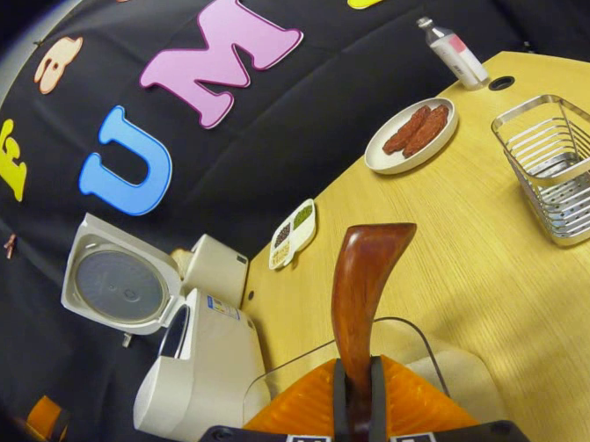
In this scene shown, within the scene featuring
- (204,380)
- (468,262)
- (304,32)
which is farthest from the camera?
(304,32)

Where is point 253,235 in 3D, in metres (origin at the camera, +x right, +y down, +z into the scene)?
(-0.122, 0.045, 0.817)

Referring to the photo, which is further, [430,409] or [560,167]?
[560,167]

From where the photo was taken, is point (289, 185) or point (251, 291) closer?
point (251, 291)

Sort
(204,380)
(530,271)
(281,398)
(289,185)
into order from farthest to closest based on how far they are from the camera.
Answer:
(289,185) → (204,380) → (530,271) → (281,398)

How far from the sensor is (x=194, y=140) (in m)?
0.68

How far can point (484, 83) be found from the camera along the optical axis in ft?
1.18

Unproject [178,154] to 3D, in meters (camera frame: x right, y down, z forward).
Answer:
(-0.321, -0.202, 0.694)

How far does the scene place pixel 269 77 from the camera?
59.5 centimetres

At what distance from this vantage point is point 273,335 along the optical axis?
1.477ft

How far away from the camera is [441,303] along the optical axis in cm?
22.4

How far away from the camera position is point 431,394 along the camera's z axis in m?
0.08

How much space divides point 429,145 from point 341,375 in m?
0.37

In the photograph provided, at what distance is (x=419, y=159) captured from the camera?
38.0 cm

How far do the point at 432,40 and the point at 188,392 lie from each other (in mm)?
686

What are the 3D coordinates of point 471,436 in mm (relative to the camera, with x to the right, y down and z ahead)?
(47, 73, 47)

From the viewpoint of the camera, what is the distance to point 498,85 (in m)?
0.33

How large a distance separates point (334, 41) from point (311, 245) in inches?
21.30

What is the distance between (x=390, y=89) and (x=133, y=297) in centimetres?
77.3

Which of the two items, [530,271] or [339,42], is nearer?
[530,271]

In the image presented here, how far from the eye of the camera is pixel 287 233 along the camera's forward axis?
25.03 inches

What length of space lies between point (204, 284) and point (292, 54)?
63.4 cm

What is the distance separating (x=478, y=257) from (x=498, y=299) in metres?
0.06
